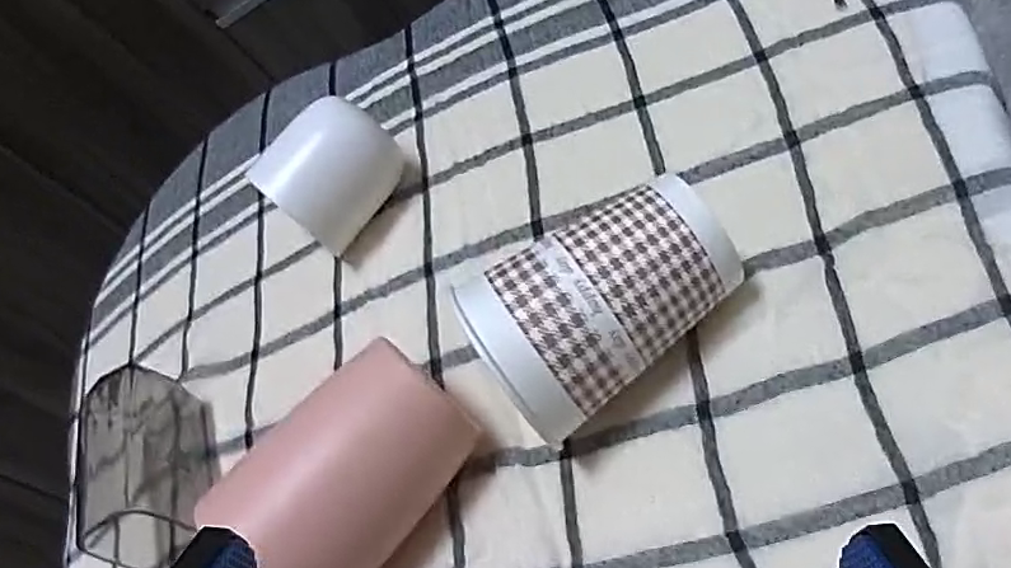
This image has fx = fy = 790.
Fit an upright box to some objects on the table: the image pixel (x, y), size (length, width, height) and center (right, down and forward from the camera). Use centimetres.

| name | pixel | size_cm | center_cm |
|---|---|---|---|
| checkered paper cup | [563, 323] | [9.2, 4.7, 6.5] | [4.0, 1.0, 27.2] |

